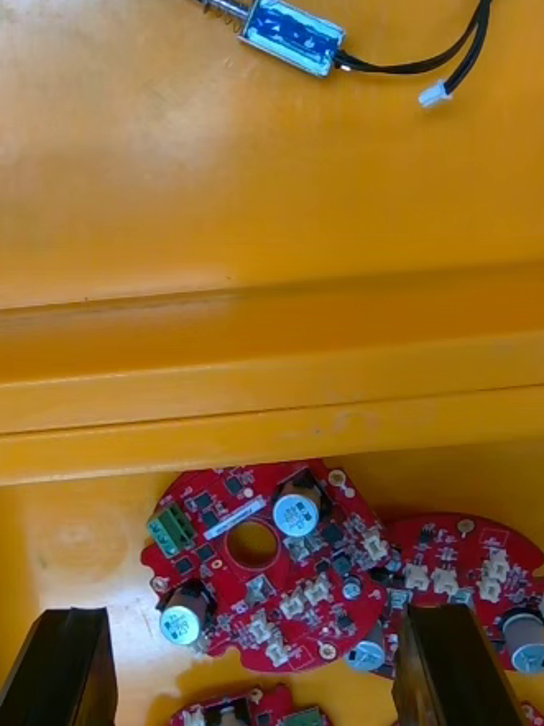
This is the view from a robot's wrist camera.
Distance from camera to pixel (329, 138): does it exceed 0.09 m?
Yes
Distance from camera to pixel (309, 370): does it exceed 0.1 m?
Yes
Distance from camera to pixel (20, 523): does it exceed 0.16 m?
Yes
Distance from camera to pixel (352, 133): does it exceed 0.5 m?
No
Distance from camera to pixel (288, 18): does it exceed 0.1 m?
Yes
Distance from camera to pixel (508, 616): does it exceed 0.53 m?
No
